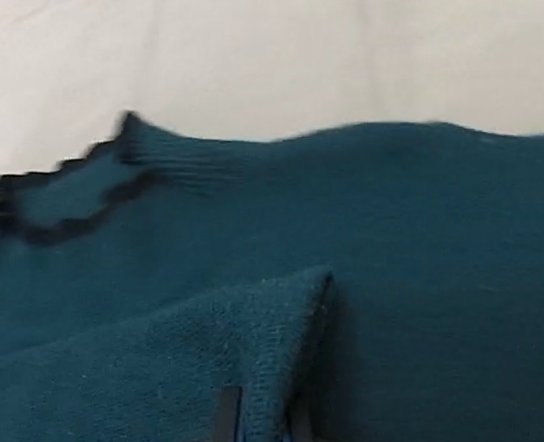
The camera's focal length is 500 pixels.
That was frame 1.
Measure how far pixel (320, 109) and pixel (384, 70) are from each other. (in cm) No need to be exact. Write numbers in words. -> Three centimetres
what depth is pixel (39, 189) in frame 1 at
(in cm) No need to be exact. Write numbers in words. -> Twenty-two centimetres
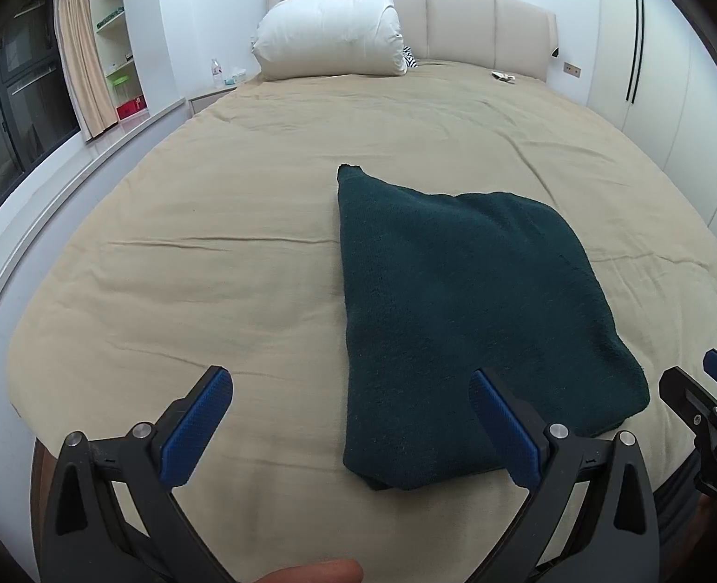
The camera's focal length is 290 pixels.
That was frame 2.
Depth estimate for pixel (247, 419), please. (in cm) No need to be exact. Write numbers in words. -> Seventeen centimetres
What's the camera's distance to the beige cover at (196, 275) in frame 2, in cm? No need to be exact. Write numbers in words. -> Twenty-five centimetres
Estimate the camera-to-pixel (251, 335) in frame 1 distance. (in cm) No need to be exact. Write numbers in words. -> Twelve centimetres
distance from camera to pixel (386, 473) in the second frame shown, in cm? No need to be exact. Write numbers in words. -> Twelve centimetres
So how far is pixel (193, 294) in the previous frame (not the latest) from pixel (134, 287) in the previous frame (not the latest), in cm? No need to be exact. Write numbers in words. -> Three centimetres
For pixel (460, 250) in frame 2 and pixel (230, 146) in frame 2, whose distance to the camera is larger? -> Pixel (230, 146) in frame 2
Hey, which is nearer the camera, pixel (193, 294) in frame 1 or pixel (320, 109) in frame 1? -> Pixel (193, 294) in frame 1
